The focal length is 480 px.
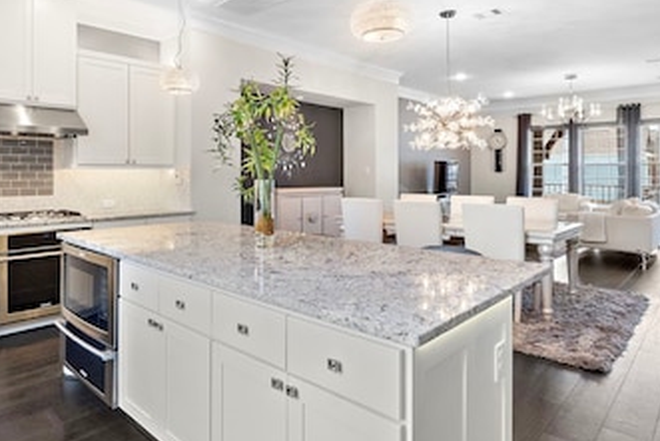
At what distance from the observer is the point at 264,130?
94.2 inches

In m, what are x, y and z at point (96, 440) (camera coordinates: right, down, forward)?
(-1.13, 1.03, 2.25)

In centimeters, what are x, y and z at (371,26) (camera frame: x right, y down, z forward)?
(19, -97, 238)

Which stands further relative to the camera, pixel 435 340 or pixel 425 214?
pixel 425 214

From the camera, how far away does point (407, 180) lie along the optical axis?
936cm

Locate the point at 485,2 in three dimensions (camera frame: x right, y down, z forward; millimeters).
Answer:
(1393, -2046, 4602)

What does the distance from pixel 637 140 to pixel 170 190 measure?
8835 mm

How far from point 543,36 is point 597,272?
3.00m

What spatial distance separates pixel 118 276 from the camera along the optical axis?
7.51 ft

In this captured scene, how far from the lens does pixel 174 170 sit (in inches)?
187

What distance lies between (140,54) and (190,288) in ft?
11.6

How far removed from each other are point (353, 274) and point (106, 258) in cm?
130

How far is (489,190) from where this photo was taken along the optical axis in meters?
11.5

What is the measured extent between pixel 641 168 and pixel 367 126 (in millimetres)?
5618

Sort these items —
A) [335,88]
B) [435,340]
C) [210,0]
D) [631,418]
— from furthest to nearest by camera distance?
1. [335,88]
2. [210,0]
3. [631,418]
4. [435,340]

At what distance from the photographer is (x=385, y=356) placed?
1.30 m

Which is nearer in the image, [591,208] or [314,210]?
[314,210]

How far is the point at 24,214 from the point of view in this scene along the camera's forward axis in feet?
12.2

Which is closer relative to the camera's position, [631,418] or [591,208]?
[631,418]

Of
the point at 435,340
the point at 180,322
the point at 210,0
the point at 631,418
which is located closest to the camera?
the point at 435,340

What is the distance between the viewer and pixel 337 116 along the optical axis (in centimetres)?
766

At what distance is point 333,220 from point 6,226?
4.33 metres

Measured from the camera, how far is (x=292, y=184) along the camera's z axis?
6.95 m
